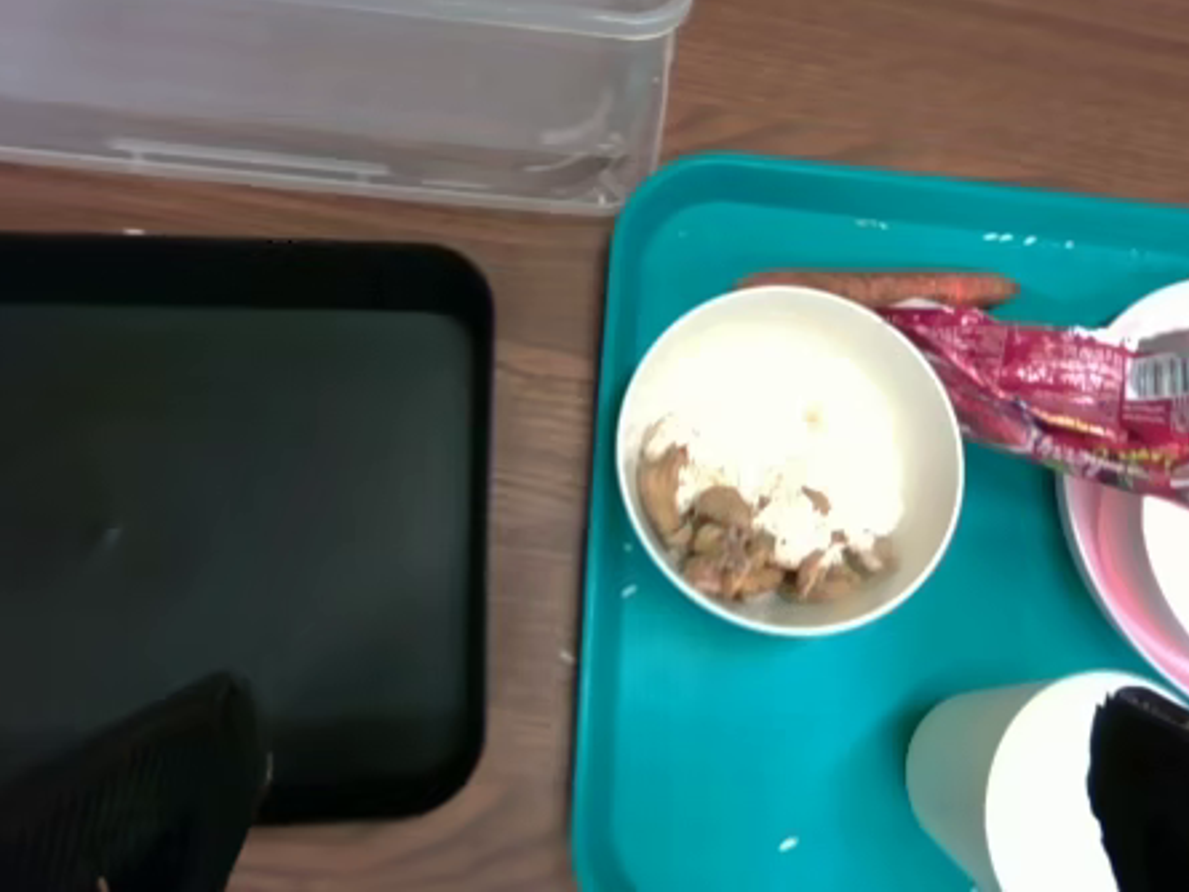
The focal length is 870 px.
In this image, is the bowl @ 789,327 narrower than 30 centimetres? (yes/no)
yes
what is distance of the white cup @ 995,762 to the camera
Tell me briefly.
Depth: 23.7 centimetres.
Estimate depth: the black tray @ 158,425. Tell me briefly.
Close to 31.1 centimetres.
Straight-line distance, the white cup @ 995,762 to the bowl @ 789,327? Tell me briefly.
About 15.7 centimetres.
